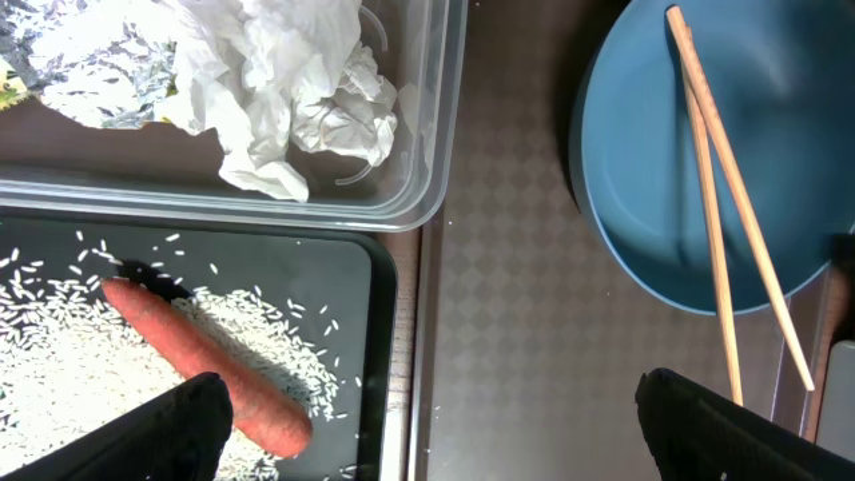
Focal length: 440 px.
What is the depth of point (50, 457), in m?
0.060
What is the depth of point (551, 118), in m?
0.266
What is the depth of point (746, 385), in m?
0.323
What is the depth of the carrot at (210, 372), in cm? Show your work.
Real span: about 13.1 cm
Opposite edges: (103, 289), (306, 446)
Span in pixels = sqrt((306 - 103)^2 + (446 - 289)^2) = 257 px
Distance = focal length * real span / span in pixels = 440 * 13.1 / 257 = 22.4 cm
